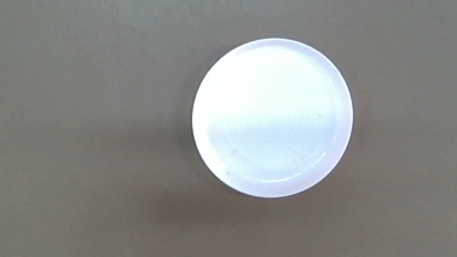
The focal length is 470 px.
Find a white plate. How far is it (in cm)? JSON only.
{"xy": [273, 103], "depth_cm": 55.1}
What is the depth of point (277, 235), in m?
0.582
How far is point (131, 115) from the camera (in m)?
0.551
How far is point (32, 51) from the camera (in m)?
0.534
